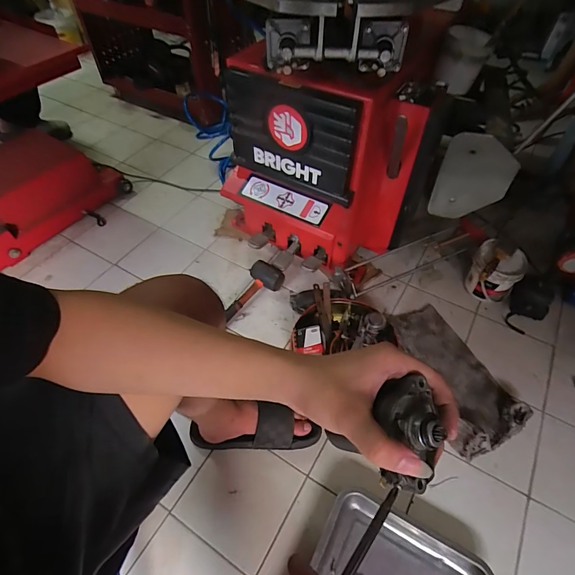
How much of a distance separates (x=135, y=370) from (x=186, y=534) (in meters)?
0.554

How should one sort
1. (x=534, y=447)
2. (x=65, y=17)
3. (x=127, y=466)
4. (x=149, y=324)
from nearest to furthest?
(x=149, y=324), (x=127, y=466), (x=534, y=447), (x=65, y=17)

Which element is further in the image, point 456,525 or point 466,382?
point 466,382

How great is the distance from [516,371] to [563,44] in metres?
2.044

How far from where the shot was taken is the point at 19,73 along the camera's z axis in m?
0.899

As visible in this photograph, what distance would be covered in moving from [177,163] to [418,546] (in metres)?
1.457

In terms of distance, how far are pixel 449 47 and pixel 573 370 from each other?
83.0 cm

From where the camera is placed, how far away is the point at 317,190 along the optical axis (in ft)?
2.873

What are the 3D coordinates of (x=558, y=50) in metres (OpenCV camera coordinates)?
(1.475, -1.292, 1.981)

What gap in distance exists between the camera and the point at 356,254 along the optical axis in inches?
44.20

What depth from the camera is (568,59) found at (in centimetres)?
155.2

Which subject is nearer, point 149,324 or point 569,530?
point 149,324

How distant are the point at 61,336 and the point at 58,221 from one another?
1.125 metres

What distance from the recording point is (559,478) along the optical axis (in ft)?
2.468

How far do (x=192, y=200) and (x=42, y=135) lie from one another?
22.41 inches

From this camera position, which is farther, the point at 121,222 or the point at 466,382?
the point at 121,222

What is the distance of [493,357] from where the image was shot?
0.923 metres

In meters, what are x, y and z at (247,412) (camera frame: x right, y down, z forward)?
(-0.082, 0.253, 0.738)

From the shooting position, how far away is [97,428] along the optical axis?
1.159 feet

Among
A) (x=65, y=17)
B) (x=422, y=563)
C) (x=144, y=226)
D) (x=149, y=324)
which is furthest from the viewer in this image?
(x=65, y=17)

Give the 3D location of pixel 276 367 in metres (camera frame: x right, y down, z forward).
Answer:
(-0.009, 0.064, 0.292)

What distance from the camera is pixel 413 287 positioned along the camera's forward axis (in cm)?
105.4

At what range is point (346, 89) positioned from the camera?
713mm
